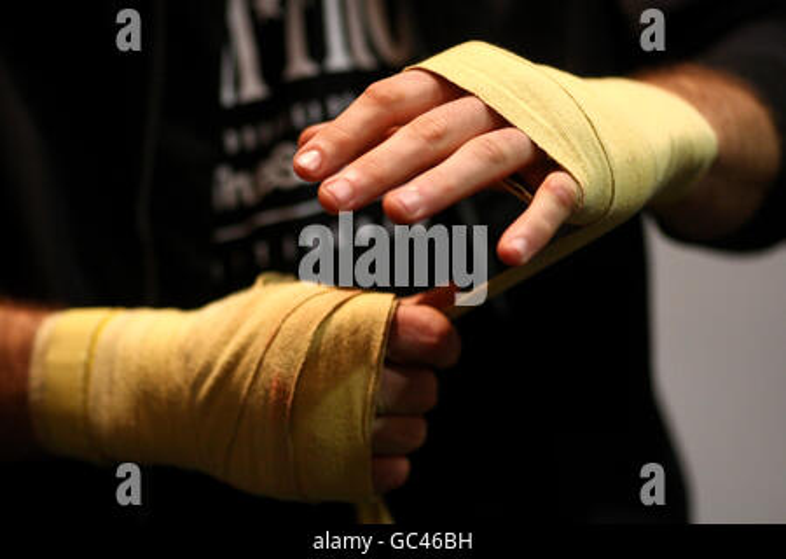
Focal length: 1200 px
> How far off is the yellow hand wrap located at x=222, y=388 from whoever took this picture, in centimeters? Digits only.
51.3
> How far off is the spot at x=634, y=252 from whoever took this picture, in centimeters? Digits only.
71.0
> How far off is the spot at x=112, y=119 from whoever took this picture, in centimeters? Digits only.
63.0
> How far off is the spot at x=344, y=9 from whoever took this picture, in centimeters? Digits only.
57.0
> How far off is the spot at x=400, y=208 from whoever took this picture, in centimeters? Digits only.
43.4
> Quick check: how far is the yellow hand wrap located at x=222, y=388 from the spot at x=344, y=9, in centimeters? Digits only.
19.1
